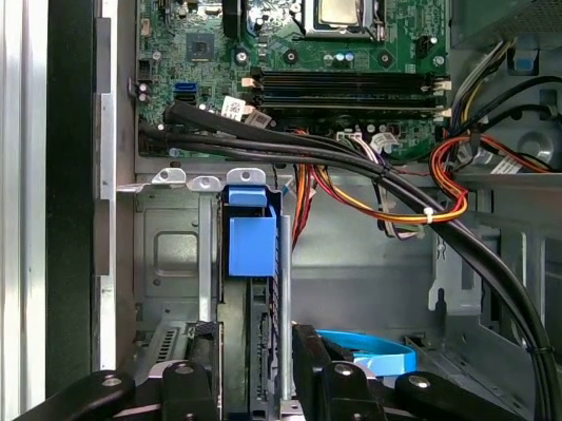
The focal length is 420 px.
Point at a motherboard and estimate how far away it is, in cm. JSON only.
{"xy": [282, 21], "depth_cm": 32.9}
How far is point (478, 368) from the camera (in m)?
0.291
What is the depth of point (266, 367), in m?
0.192
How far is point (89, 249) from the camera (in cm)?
16.7
